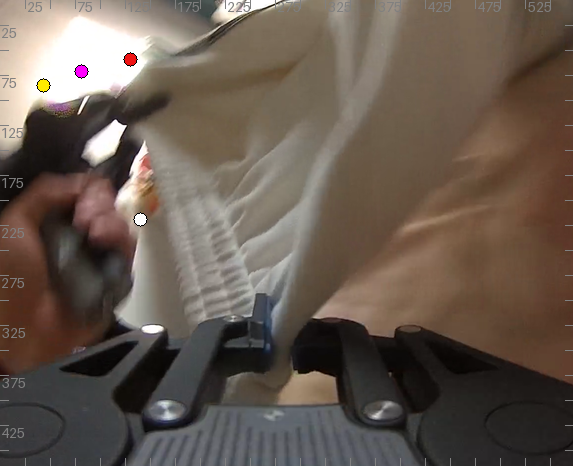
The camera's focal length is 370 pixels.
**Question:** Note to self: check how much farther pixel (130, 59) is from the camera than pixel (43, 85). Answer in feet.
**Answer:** around 0.7 feet

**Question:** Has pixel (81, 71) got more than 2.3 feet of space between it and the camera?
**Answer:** yes

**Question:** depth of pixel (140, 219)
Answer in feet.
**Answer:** around 5.3 feet

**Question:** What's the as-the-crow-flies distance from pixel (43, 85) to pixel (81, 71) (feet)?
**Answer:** around 0.7 feet

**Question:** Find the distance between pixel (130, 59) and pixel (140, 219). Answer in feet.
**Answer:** around 2.9 feet

